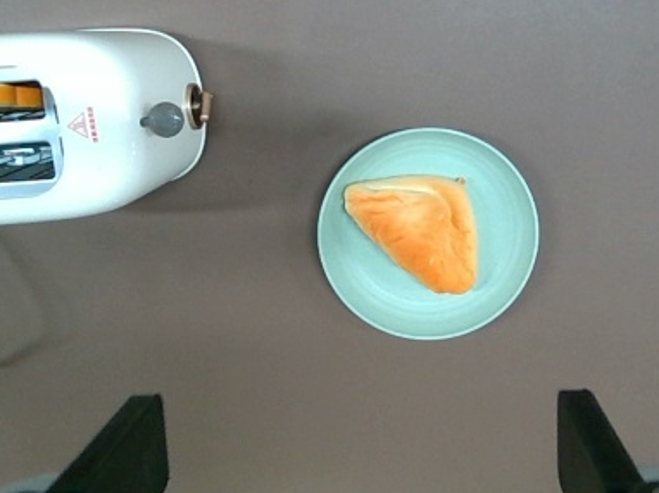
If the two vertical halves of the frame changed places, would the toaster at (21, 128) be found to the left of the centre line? no
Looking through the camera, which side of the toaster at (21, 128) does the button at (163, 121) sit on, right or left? right
